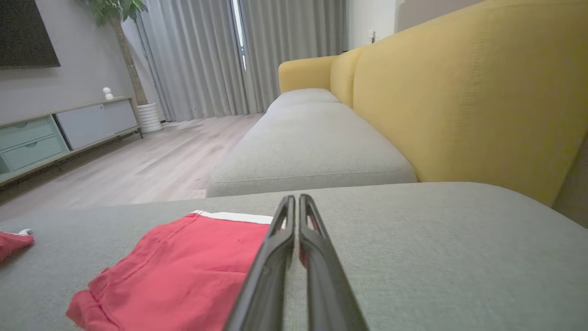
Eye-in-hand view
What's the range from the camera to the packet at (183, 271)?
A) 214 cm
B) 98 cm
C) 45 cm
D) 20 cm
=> D
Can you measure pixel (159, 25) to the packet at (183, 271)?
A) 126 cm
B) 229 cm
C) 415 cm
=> C
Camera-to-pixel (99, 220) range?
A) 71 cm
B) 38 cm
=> B
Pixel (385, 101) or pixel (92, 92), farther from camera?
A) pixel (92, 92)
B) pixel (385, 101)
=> A
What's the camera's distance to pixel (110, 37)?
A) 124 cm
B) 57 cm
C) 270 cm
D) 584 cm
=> C
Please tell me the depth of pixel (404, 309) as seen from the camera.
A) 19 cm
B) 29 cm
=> A
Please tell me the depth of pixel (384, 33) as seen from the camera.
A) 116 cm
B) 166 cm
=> B
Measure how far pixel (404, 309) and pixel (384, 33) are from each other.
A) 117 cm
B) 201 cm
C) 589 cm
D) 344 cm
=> B
